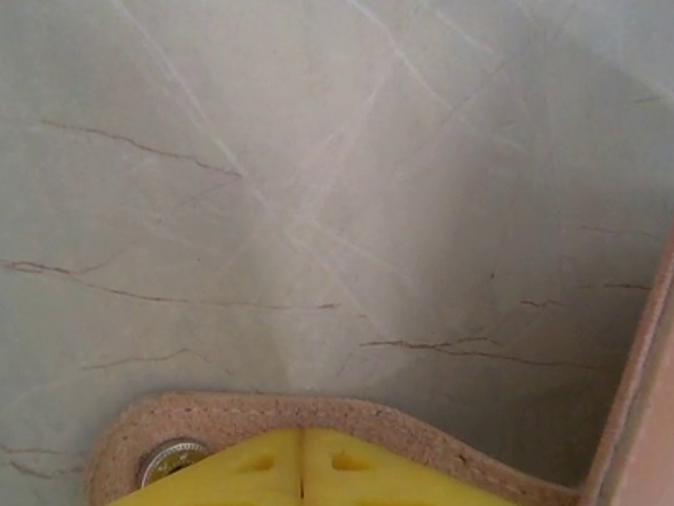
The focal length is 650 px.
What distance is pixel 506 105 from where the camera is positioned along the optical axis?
0.095m

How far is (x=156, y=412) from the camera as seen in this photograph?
0.084 m

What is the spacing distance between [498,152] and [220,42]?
44 mm

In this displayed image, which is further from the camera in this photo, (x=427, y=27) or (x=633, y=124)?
(x=633, y=124)

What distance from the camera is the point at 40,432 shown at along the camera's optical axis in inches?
3.12

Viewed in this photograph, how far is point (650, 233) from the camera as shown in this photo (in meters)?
0.115

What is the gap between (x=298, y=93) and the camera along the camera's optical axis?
3.19 inches

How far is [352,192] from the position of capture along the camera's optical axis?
0.088m

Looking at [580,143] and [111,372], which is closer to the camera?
[111,372]

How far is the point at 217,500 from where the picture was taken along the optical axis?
0.071 m

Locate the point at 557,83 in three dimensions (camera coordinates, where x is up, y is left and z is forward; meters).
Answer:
(0.025, -0.033, 0.098)

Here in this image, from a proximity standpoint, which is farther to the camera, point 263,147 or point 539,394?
point 539,394

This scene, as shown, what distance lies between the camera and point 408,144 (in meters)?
0.090

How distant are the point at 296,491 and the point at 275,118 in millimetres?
44

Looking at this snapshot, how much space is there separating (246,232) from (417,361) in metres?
0.035

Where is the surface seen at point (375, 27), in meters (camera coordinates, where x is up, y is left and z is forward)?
(0.029, -0.005, 0.083)

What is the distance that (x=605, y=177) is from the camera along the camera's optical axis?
0.351ft

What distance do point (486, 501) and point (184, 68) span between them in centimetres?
5.9

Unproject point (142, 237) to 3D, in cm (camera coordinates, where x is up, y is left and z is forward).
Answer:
(0.2, 2.4, 7.8)

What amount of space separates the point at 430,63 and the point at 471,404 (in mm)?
55

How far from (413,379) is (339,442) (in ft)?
0.067
